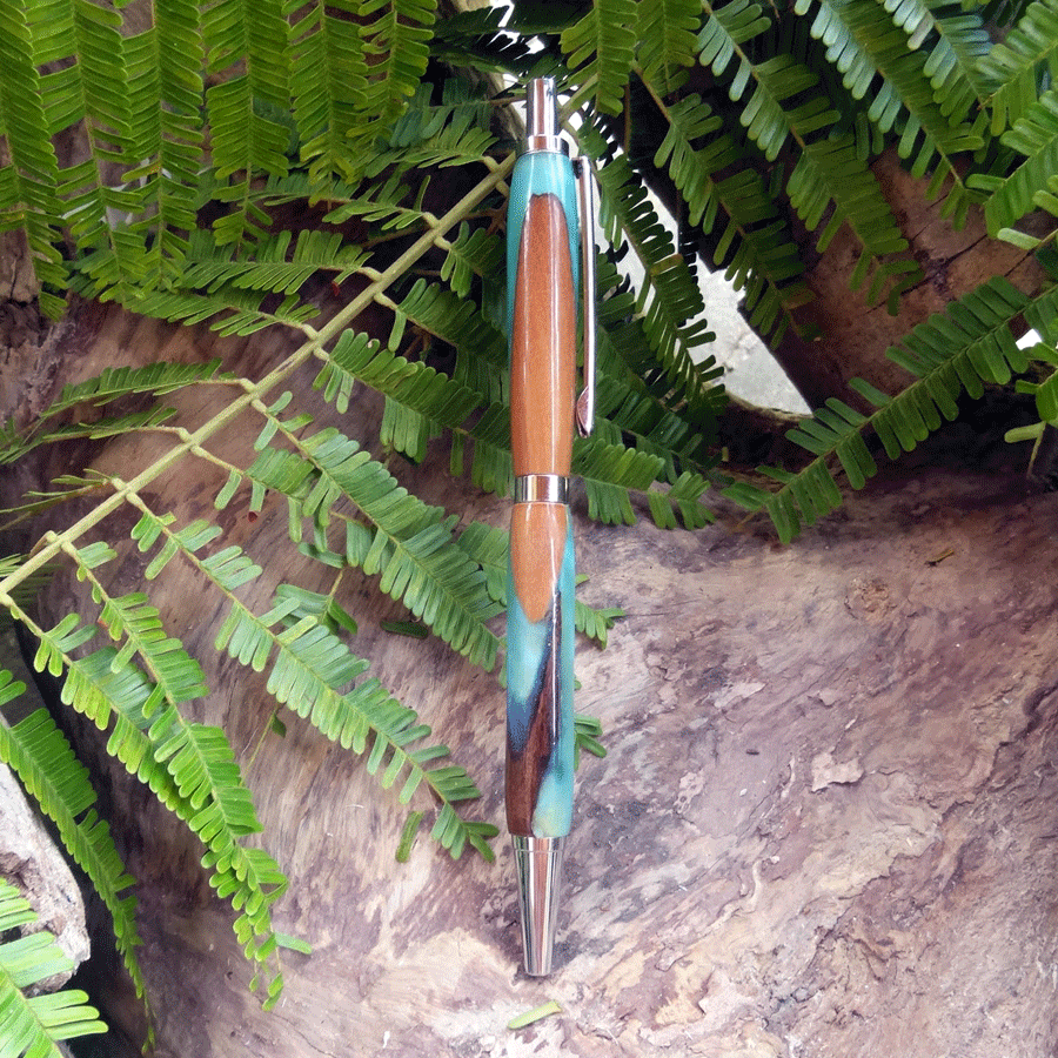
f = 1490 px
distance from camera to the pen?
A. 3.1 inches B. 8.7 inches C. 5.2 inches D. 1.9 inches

B.

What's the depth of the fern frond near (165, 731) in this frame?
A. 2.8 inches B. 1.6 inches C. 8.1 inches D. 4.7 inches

C.

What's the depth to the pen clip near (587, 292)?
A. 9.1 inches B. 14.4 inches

A.

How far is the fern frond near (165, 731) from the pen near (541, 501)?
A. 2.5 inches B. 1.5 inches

A.

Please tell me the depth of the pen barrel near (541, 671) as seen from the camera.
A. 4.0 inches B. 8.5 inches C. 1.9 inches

B.

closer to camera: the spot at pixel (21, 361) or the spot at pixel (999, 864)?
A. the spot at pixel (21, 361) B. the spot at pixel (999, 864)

B.

